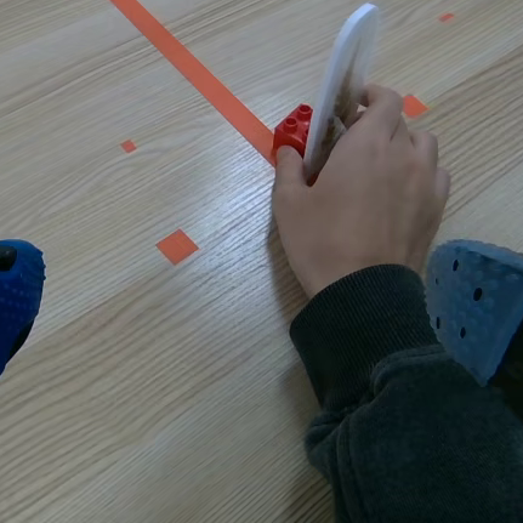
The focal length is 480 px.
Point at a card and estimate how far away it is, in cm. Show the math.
Pixel: (335, 107)
Opposite edges: (317, 172), (365, 4)
Span in the image = sqrt((365 - 317)^2 + (172 - 4)^2) = 175 px
Real span: about 9.7 cm
Depth = focal length * real span / span in the image = 480 * 9.7 / 175 = 26.6 cm
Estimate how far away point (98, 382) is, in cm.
26.3
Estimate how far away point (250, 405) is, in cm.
25.7
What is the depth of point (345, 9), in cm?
42.2
